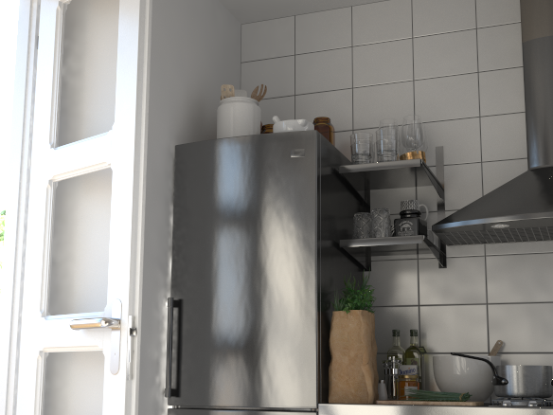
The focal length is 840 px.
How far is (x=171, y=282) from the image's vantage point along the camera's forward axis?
3.11m

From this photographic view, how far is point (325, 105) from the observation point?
3.75 metres

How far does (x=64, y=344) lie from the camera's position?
2586 millimetres

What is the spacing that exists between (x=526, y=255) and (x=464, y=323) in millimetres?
361

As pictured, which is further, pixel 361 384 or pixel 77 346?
pixel 361 384

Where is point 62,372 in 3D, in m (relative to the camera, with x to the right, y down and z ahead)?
(-0.71, 0.55, 2.75)

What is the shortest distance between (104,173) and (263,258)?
0.63 m

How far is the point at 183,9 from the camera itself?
3.40 m

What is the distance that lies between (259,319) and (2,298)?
886mm

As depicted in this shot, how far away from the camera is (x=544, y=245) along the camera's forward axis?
331 cm

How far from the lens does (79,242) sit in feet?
9.30

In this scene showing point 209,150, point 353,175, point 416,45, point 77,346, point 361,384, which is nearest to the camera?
point 77,346

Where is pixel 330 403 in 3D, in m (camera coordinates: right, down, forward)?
(0.18, 0.66, 2.83)

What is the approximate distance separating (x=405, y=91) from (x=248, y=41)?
81cm

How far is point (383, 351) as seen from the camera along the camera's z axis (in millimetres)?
3443

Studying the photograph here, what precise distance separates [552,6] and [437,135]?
2.17 ft

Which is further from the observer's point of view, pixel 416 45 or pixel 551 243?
pixel 416 45

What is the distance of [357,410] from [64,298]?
1.05 m

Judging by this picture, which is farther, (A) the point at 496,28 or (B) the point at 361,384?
(A) the point at 496,28

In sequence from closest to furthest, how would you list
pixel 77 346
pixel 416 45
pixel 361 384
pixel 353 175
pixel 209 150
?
pixel 77 346, pixel 361 384, pixel 209 150, pixel 353 175, pixel 416 45

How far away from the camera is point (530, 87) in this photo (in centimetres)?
325

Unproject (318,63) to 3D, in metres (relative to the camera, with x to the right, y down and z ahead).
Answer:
(0.19, -0.64, 3.81)

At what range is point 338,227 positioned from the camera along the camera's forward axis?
3.21m
